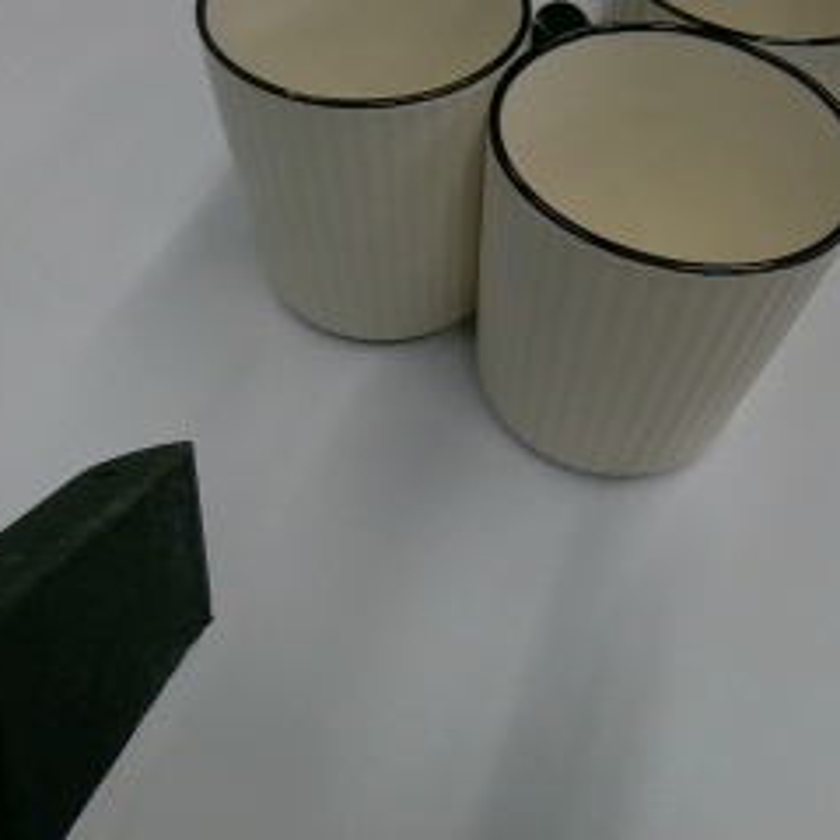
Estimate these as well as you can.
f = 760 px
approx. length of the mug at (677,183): 120 millimetres
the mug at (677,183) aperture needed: 79 millimetres
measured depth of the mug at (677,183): 232 millimetres
